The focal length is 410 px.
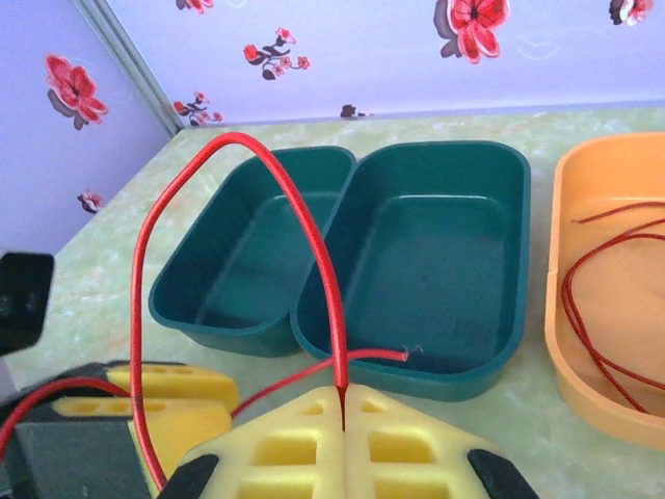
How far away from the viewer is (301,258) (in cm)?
43.9

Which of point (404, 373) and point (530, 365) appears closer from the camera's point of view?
point (404, 373)

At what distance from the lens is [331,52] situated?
1.926 ft

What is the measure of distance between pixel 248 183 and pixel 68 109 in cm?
41.8

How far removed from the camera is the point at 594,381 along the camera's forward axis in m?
0.27

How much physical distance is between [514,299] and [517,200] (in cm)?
11.3

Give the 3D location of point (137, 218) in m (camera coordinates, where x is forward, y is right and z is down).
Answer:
(0.612, -0.300, -0.048)

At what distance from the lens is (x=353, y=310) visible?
1.213 ft

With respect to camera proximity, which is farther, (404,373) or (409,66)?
(409,66)

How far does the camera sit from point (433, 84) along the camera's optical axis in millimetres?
562

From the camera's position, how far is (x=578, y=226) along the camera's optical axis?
1.178 ft

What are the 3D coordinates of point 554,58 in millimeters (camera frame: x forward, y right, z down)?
(479, 262, -229)

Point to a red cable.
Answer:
[313, 239]

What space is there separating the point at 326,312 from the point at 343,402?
269 millimetres

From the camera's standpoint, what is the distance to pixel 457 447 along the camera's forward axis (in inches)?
2.54

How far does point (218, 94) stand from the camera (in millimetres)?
738

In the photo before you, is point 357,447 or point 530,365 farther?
point 530,365

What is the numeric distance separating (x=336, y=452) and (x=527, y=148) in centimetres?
46.9
